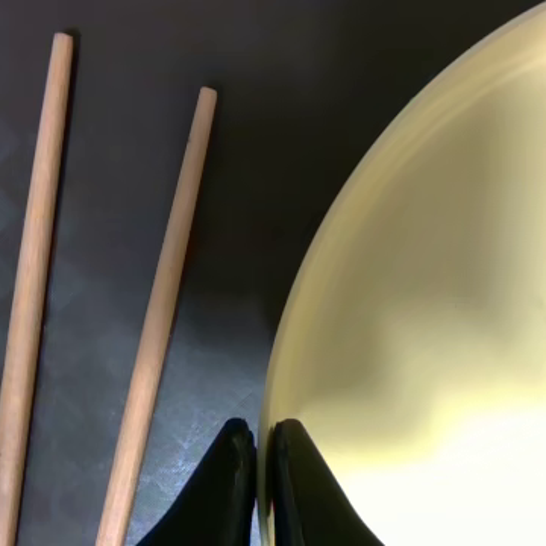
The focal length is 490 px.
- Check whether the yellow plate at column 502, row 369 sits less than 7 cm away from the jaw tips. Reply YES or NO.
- YES
